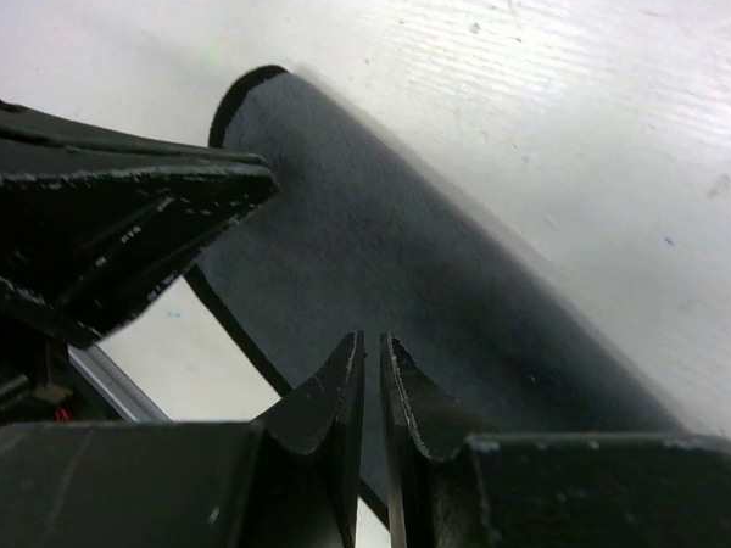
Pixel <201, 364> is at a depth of 12.1 inches.
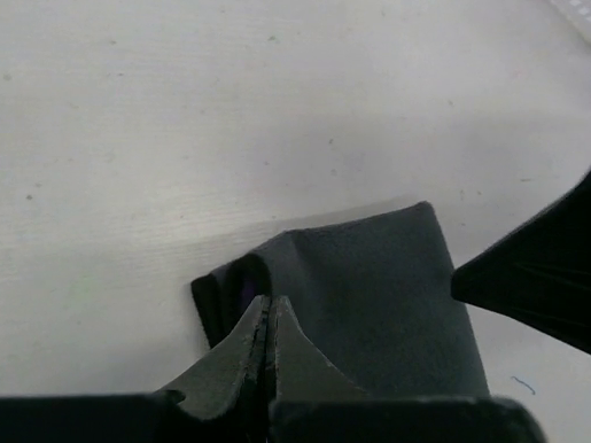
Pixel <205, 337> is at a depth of 8.8 inches.
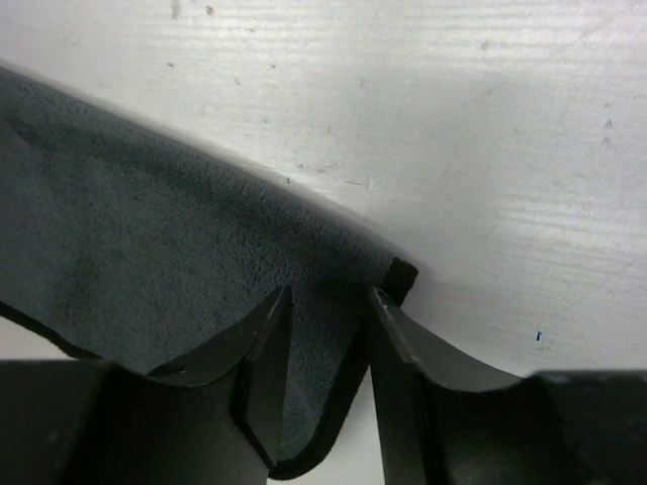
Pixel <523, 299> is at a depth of 5.7 inches.
